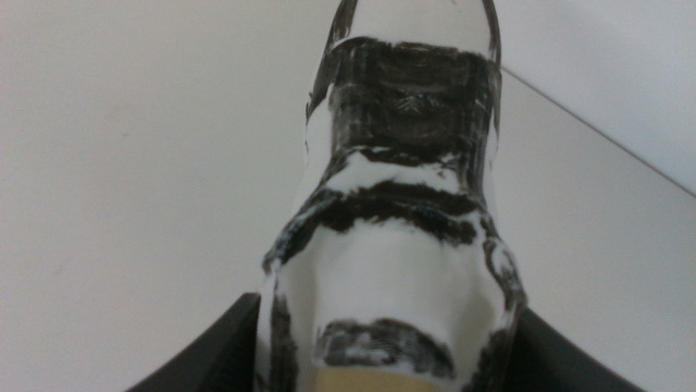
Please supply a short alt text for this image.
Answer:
A white item with black patches is seen up close against a pale, plain background.
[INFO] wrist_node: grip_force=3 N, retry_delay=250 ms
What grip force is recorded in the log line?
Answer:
The recorded grip force is 3 N.
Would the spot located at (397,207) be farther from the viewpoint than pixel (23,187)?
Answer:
No
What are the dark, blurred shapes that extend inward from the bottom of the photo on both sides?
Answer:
Probably the gripper's fingers
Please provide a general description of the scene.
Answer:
A glossy white item with irregular black markings occupies the centre of the view, with a tan area visible at its lower end. Dark shapes flank it near the bottom of the frame. The background is a plain, pale surface with a thin diagonal line at the upper right.
